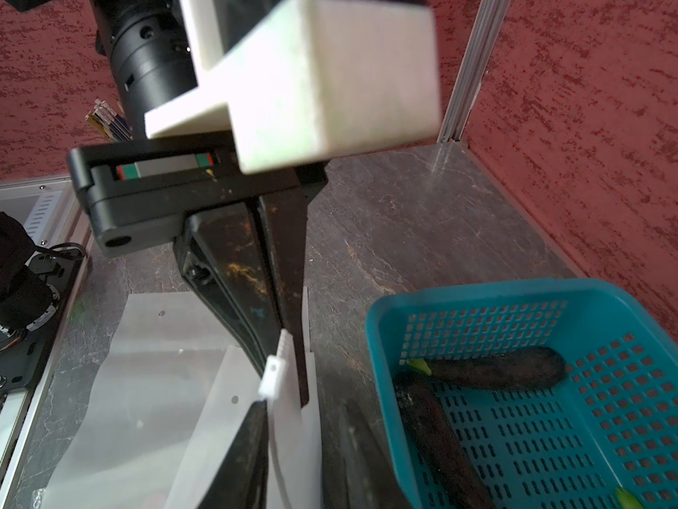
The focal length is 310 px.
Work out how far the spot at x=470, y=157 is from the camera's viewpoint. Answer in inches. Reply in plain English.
In this image, the depth of the spot at x=470, y=157 is roughly 25.8 inches.
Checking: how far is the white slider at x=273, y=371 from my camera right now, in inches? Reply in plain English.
The distance from the camera to the white slider at x=273, y=371 is 4.0 inches.
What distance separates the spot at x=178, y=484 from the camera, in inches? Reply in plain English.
From the viewpoint of this photo, the spot at x=178, y=484 is 11.2 inches away.
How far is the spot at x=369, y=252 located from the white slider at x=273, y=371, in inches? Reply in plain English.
The segment joining the spot at x=369, y=252 and the white slider at x=273, y=371 has a length of 15.4 inches.
